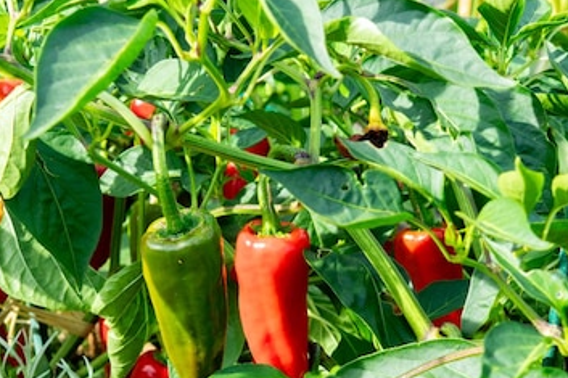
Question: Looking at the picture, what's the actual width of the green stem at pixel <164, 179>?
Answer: 0.7 cm

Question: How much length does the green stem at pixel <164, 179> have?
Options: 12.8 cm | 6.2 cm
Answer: 6.2 cm

